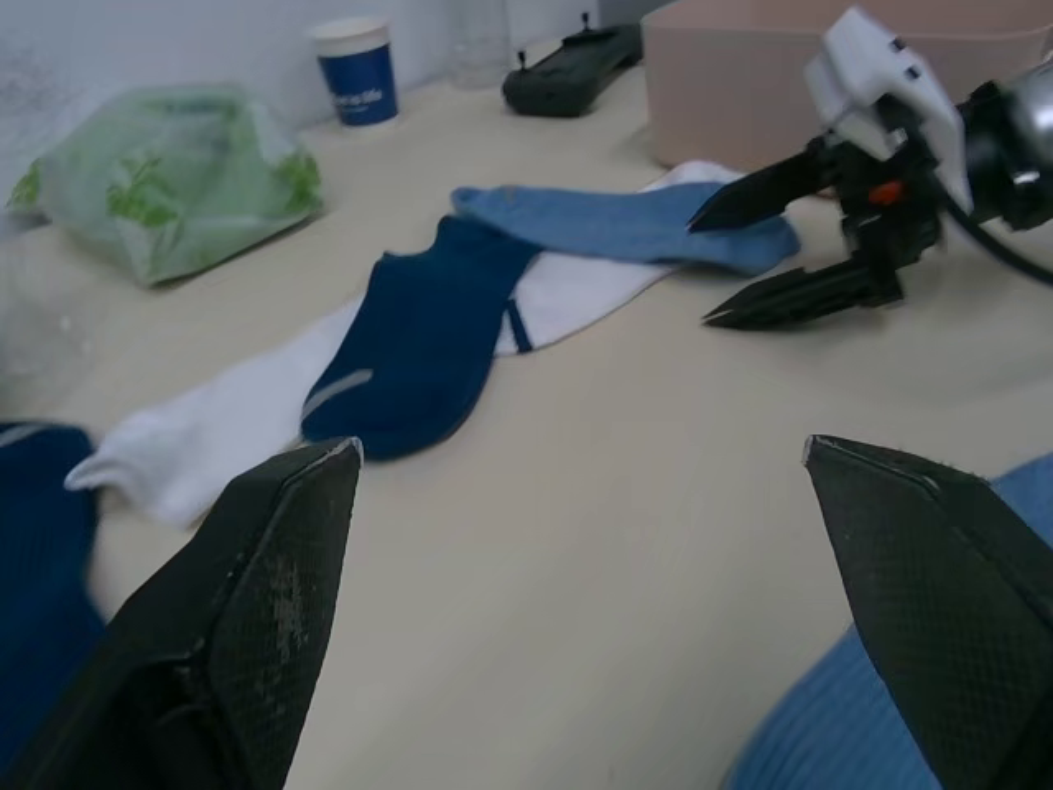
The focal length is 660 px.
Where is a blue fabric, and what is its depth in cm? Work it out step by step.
Location: (642, 226)
Opposite edges: (452, 195), (797, 237)
Apparent span = sqrt((797 - 452)^2 + (237 - 195)^2) = 348 px
Actual span ≈ 22.4 cm
Depth = focal length * actual span / apparent span = 660 * 22.4 / 348 = 42.5 cm
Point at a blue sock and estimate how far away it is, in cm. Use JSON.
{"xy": [407, 374], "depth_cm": 30.4}
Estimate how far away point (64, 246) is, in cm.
50.3
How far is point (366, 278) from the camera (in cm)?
40.2
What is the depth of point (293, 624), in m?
0.073
